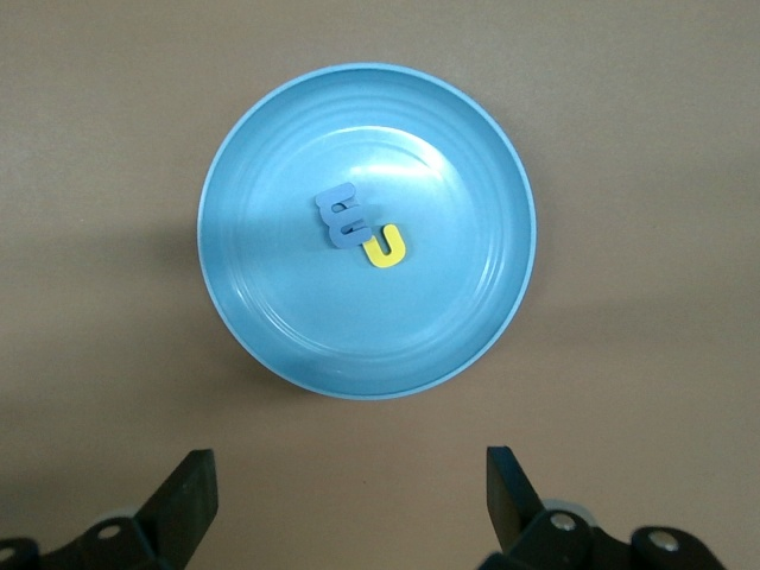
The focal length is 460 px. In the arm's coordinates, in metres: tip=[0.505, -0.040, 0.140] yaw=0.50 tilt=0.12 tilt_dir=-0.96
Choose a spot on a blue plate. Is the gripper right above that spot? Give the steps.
Blue plate: pixel (416, 159)
Going straight down, the gripper lands at: (360, 329)
Offset right in the image: about 0.036 m
Offset up in the image: about 0.106 m
Image right, in the arm's axes = (cos(yaw), sin(yaw)) = (cos(0.50), sin(0.50)) = (0.878, 0.479)
Image up, in the arm's axes = (-sin(yaw), cos(yaw)) = (-0.479, 0.878)
Move = offset right * image right + offset up * image up = 0.036 * (0.878, 0.479) + 0.106 * (-0.479, 0.878) = (-0.019, 0.110) m
Target = tip + move = (0.505, -0.040) + (-0.019, 0.110) = (0.486, 0.070) m
Length of the move = sqrt((-0.019)^2 + 0.110^2) = 0.112 m
Lined up (within 0.02 m)? 0.112 >= 0.02, so no
